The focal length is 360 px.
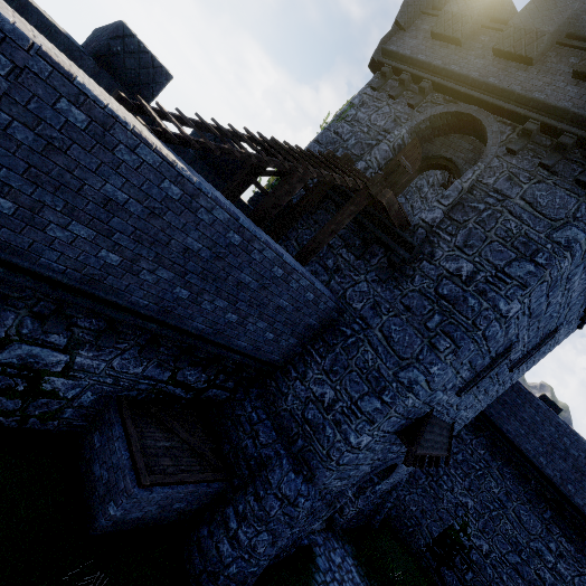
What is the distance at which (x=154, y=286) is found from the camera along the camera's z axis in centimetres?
671

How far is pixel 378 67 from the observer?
13.6 m

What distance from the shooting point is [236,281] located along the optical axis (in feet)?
25.1

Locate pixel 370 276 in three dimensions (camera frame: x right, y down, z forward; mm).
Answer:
(2309, -470, 10489)

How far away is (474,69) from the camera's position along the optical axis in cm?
1080

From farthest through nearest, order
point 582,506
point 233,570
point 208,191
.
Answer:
point 582,506 → point 233,570 → point 208,191

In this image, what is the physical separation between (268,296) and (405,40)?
11.1 meters

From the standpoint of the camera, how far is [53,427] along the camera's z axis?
835cm

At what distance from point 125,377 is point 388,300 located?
6961mm

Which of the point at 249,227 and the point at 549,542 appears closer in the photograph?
the point at 249,227

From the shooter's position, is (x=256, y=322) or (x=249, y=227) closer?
(x=249, y=227)

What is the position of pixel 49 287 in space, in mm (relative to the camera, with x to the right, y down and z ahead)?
(-3858, -72, 5881)

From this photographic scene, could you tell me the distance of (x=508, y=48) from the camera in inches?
397

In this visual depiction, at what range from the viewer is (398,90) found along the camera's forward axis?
12634 mm

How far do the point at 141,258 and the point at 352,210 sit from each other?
5.53 meters

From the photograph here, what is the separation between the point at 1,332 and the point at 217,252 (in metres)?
3.90

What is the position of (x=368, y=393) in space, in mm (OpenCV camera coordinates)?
(1985, 2624, 9199)

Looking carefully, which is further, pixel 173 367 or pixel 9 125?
pixel 173 367

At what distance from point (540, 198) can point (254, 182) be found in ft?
23.4

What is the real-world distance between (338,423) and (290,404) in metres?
1.61

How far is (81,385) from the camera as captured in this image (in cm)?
797

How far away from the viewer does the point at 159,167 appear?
17.9ft

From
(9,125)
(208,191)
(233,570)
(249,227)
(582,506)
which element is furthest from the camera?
(582,506)
